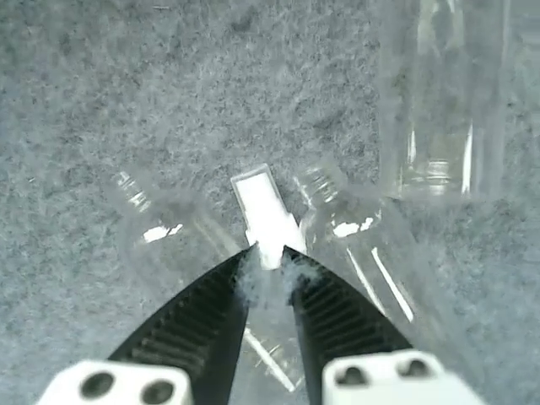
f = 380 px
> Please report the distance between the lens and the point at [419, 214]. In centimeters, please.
17.4 cm
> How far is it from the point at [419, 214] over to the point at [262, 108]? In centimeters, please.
8.6 cm
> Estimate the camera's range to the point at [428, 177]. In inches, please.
6.7 in
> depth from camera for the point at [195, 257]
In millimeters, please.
186 mm
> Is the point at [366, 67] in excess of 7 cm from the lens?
yes
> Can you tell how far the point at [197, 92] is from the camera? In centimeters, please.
17.0 cm
